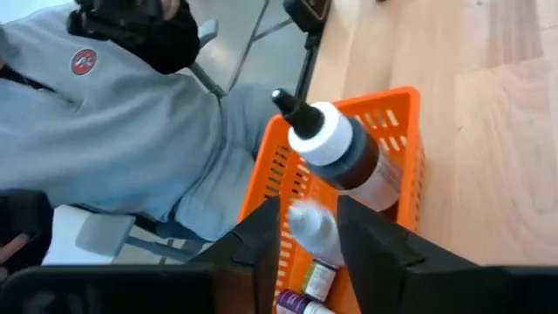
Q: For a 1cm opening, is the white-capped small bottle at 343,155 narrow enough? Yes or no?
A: no
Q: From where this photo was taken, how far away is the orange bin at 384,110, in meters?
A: about 0.168m
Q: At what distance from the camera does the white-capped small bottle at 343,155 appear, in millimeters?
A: about 130mm
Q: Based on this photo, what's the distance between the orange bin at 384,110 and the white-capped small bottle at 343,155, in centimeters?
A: about 5.8cm
